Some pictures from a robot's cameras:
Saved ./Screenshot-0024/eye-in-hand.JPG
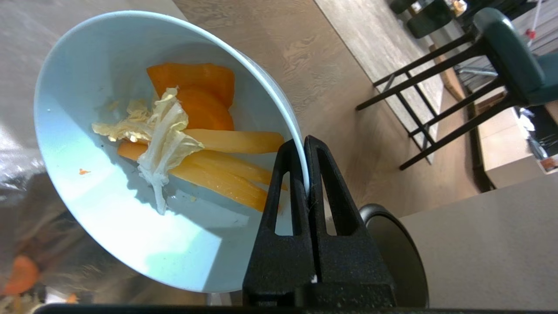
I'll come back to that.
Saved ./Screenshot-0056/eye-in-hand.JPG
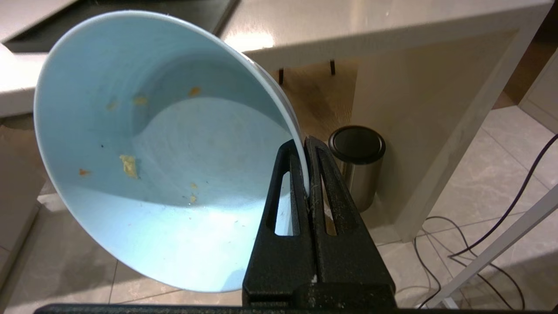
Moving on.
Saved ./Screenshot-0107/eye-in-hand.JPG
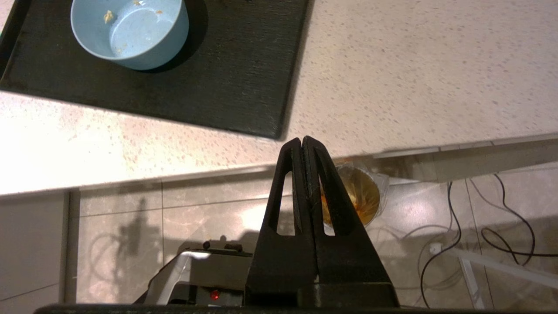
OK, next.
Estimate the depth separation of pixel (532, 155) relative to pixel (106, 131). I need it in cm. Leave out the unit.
31.7
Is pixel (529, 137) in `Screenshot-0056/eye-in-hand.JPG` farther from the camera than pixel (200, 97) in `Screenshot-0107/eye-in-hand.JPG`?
Yes.
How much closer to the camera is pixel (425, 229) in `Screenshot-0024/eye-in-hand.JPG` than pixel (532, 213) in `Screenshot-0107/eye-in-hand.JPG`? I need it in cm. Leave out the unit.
35.9
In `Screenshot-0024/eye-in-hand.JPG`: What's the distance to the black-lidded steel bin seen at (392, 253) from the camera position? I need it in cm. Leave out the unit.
50.0
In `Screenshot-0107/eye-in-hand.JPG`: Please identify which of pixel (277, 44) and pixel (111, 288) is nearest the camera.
pixel (277, 44)
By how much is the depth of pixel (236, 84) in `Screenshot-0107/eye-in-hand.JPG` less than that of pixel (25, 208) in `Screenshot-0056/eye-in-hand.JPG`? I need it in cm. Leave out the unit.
83.9
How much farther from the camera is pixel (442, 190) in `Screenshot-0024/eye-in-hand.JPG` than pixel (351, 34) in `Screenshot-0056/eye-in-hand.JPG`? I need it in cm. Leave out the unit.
118.9
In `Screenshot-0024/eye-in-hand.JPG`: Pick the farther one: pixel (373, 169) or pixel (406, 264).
pixel (373, 169)
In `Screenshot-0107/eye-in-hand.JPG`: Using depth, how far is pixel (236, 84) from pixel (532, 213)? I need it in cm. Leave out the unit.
124.4
